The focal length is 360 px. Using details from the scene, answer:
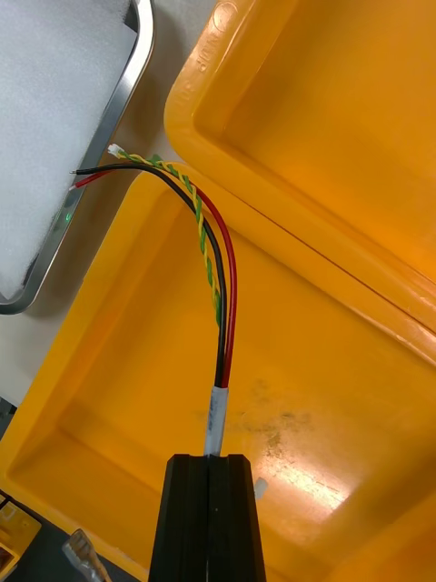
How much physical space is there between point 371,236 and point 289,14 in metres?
0.146

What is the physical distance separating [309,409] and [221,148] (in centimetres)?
21.4

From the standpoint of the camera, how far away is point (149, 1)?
0.198 metres

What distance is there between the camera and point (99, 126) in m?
0.227

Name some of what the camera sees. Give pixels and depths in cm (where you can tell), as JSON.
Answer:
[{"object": "cable", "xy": [219, 264]}, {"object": "metal tray", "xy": [118, 118], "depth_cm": 22.2}]

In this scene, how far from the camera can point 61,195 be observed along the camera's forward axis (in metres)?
0.268

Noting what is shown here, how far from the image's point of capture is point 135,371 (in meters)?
0.310

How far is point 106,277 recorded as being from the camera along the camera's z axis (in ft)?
0.714

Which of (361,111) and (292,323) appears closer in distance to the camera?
(361,111)

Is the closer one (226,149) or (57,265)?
(226,149)

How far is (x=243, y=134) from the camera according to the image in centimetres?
23.7

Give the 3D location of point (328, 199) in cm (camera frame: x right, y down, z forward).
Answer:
(7.9, -6.1, 24.0)

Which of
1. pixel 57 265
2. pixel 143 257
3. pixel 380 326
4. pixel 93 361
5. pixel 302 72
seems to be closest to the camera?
pixel 380 326

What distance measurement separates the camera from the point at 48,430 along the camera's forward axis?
33.1 cm

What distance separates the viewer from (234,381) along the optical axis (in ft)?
0.968

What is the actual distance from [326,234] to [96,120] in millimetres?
177

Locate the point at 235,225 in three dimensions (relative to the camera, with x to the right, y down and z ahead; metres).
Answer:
(0.014, -0.034, 0.191)

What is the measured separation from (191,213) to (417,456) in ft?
0.870
